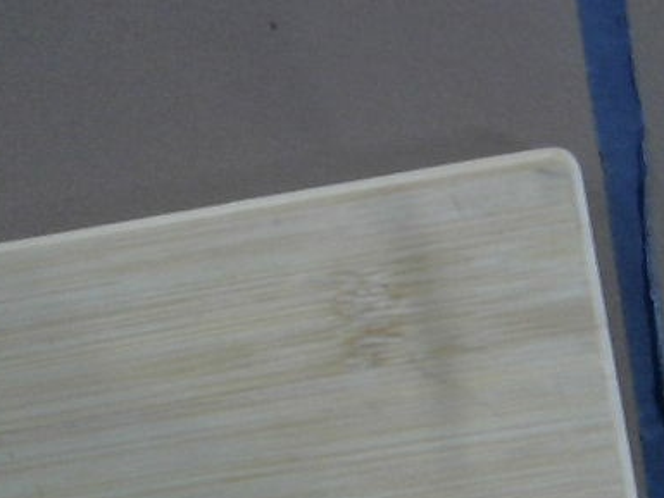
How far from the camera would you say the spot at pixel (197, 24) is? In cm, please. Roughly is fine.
17
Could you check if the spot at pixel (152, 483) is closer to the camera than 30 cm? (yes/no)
yes
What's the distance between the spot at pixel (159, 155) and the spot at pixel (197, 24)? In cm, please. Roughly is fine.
3
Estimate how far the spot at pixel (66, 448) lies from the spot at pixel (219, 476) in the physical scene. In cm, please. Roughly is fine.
3
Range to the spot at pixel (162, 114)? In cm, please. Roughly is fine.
17
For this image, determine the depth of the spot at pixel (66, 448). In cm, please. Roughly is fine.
15
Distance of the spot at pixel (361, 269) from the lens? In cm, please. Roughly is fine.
15
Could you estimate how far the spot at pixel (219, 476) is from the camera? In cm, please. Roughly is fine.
15
